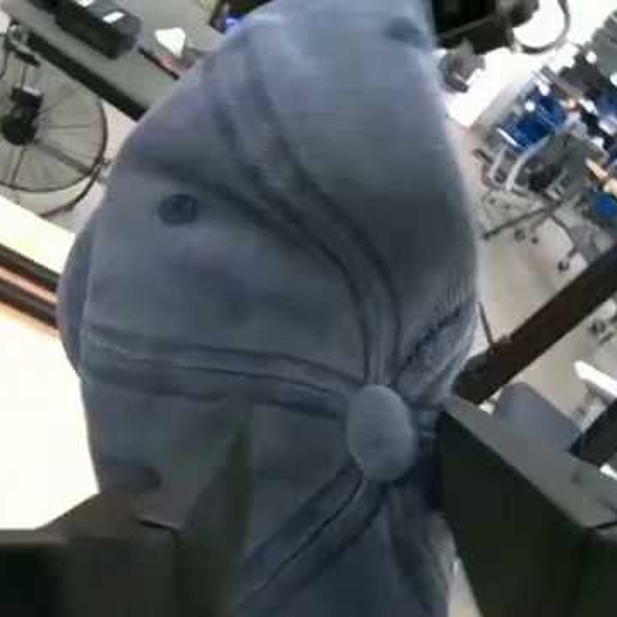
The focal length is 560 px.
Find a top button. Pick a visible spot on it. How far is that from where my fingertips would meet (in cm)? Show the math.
Where the fingertips would meet: at (337, 411), depth ~ 11.0 cm
Top button: at (383, 431), depth ~ 9.9 cm
Forward = object depth - fingertip depth = 9.9 - 11.0 = -1.1 cm
Right of the fingertips ~ 0.7 cm
Down from the fingertips ~ 0.2 cm
Straight-line distance = sqrt(forward**2 + right**2 + down**2) = sqrt((-1.1)**2 + 0.7**2 + 0.2**2) = 1.3 cm
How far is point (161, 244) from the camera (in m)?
0.106
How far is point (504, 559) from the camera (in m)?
0.076
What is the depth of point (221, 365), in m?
0.104
